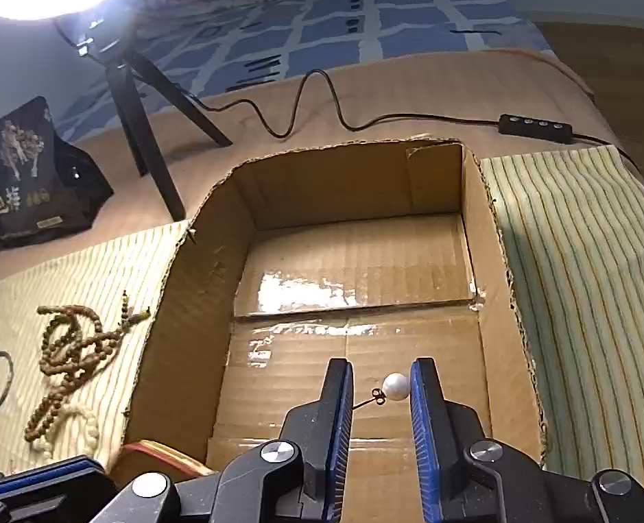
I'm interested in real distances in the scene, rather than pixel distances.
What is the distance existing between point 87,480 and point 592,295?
27.3 cm

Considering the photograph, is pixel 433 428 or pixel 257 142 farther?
pixel 257 142

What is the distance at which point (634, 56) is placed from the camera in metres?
1.019

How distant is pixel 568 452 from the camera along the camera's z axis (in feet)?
0.555

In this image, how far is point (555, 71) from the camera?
1.345ft

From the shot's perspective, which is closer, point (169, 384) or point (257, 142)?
point (169, 384)

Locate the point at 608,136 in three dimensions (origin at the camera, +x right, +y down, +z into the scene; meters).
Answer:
(0.268, -0.121, 0.321)

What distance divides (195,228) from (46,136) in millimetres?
266

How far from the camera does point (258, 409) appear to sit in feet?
0.755

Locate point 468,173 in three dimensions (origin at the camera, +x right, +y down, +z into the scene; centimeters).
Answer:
(8.8, -5.4, 24.3)

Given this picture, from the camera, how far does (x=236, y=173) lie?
28.2cm

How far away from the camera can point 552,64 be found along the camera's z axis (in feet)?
1.377

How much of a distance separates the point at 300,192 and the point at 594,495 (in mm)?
261

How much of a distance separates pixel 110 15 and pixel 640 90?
50.43 inches

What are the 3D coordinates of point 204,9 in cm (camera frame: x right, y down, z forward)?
(-34.0, -67.5, 96.9)

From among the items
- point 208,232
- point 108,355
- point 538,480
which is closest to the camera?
point 538,480

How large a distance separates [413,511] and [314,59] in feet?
1.929

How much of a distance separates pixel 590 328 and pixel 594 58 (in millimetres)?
1303

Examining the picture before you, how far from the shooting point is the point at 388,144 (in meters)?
0.258

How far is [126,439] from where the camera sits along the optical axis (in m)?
0.173

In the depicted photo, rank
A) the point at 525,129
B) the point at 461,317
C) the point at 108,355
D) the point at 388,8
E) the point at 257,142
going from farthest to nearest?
the point at 388,8 → the point at 257,142 → the point at 525,129 → the point at 108,355 → the point at 461,317

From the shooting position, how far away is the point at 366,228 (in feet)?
0.962

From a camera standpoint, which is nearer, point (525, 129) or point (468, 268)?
point (468, 268)
